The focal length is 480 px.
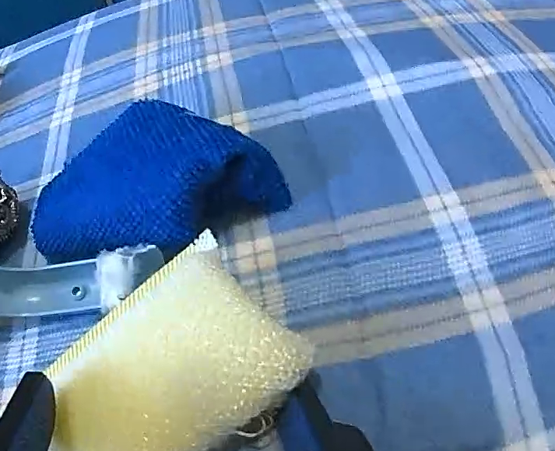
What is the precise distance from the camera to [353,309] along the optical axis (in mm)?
139

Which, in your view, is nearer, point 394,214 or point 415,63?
point 394,214

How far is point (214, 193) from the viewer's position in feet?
0.483

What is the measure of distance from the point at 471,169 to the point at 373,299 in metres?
0.065

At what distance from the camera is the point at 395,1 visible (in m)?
0.245

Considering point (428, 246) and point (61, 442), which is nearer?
point (61, 442)

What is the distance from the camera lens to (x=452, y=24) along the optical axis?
22.4cm

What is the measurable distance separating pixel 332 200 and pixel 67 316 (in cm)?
10.1

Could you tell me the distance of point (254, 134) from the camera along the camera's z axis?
0.630 ft

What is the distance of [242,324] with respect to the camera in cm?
11.4

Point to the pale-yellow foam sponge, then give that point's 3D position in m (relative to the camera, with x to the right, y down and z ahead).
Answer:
(172, 376), at (-0.025, 0.037, 0.109)

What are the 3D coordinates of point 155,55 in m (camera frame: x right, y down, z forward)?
(-0.063, -0.094, 0.243)

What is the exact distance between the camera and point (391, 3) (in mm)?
243

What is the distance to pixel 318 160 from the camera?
0.583 ft

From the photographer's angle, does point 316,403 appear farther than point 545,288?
No

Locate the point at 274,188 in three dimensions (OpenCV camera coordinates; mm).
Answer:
(-1, -12, 159)

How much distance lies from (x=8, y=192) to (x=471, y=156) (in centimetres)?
18.3

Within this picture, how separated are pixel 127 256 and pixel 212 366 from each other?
0.052m
